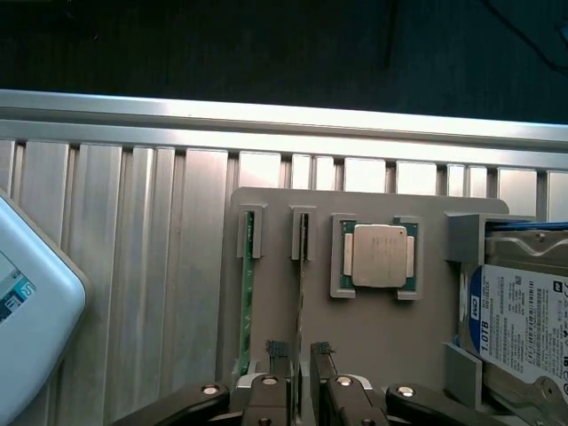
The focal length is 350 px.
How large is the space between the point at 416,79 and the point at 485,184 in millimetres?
1034

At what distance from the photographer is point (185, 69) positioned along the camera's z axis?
1.132 m

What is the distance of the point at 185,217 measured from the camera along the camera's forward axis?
26.0 centimetres

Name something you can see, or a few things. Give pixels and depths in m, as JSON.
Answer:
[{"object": "grey holder", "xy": [390, 342], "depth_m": 0.251}, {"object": "hard drive", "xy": [523, 311], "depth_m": 0.185}, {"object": "ribbed metal table", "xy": [133, 267], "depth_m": 0.258}, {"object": "square silver processor chip", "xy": [380, 254], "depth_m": 0.240}]

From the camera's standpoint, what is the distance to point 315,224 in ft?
0.760

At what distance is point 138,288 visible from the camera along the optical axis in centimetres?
25.8

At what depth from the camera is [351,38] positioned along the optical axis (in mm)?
1160

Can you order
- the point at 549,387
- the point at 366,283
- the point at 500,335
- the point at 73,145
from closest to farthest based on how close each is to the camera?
the point at 549,387
the point at 500,335
the point at 366,283
the point at 73,145

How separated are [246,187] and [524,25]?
1.432m

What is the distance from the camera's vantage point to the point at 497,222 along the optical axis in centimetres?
21.9

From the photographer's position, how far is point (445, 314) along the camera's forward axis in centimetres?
25.4

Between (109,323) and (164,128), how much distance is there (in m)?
0.152

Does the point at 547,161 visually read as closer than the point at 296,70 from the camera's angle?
Yes

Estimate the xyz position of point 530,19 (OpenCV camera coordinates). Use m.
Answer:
(0.859, -0.689, 1.202)

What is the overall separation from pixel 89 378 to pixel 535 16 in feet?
5.305

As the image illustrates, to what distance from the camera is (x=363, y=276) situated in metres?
0.240

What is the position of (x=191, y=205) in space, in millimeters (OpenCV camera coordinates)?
(-68, -9, 260)

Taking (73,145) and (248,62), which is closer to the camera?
(73,145)
